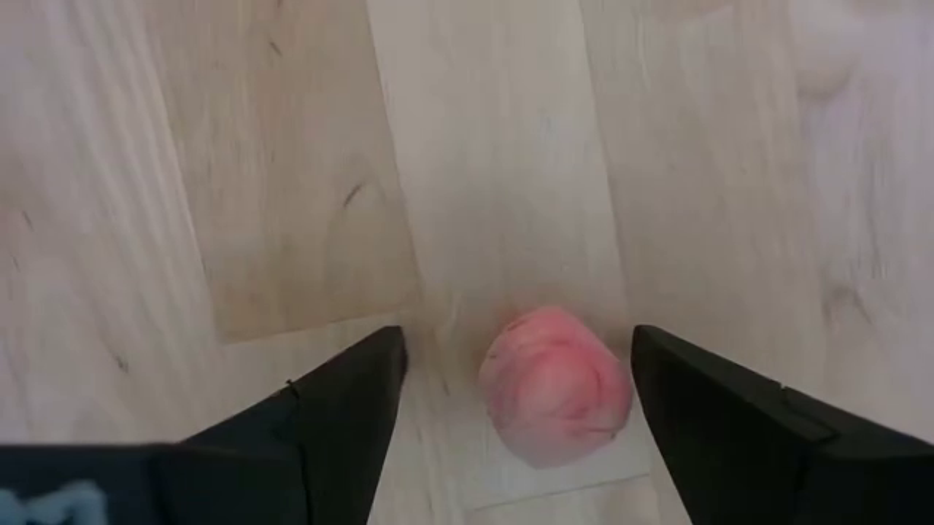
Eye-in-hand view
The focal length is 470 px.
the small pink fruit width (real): 3.0 cm
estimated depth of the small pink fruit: 9.0 cm
